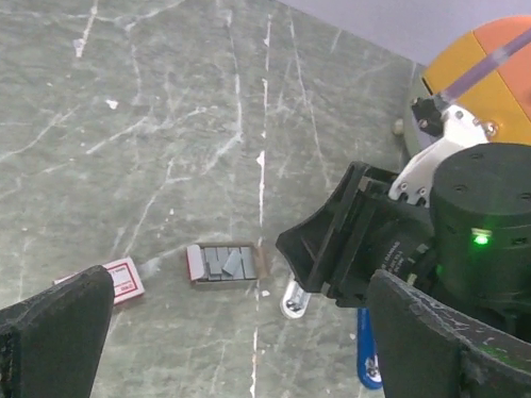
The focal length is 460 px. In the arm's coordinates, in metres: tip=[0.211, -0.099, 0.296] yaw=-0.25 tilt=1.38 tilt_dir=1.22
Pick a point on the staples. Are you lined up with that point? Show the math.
Staples: at (225, 263)
Where the gripper would land if lowered vertically: (96, 383)
Gap right in the image ≈ 0.106 m
Gap up in the image ≈ 0.123 m
Image right, in the arm's axes = (cos(yaw), sin(yaw)) = (cos(-0.25), sin(-0.25)) = (0.969, -0.247)
Image up, in the arm's axes = (-sin(yaw), cos(yaw)) = (0.247, 0.969)
Move = gap right · image right + gap up · image up = 0.106 · (0.969, -0.247) + 0.123 · (0.247, 0.969) = (0.133, 0.093) m
Goal = tip + move = (0.211, -0.099) + (0.133, 0.093) = (0.344, -0.006) m
Distance to move = √(0.133² + 0.093²) = 0.162 m
Lined up (within 0.02 m)? 0.162 ≥ 0.02, so no
